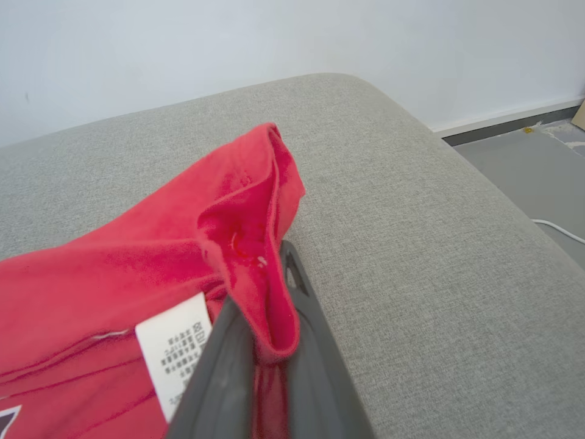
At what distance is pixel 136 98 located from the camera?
518 millimetres

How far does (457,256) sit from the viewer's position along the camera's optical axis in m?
0.186

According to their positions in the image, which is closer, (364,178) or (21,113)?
(364,178)

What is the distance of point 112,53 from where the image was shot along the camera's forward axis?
1.539ft

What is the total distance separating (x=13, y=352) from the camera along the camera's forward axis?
141 millimetres

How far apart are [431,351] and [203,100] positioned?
0.369 metres

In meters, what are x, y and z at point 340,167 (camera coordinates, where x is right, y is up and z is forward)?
(0.041, 0.043, 0.255)

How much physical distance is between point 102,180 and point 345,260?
0.730 feet

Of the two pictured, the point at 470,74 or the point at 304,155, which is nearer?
the point at 304,155

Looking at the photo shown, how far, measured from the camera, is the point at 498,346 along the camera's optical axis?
0.147 m

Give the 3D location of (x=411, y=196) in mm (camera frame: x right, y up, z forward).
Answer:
(90, 17, 228)

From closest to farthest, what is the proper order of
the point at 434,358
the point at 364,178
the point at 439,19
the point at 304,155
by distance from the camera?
the point at 434,358, the point at 364,178, the point at 304,155, the point at 439,19

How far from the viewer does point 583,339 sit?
14.4 centimetres

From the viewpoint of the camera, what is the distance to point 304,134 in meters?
0.297

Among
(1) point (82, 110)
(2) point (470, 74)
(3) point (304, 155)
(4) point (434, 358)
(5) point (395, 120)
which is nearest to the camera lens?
(4) point (434, 358)

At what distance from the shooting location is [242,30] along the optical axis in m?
0.503

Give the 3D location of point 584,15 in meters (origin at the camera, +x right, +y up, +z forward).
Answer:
(0.627, 0.438, 0.643)

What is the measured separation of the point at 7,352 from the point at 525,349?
0.876ft

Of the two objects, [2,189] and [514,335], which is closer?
[514,335]

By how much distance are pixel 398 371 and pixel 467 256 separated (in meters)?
0.088

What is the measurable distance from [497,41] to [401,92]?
0.702 ft

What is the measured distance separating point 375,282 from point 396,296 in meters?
0.014

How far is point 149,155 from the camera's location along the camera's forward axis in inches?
11.17
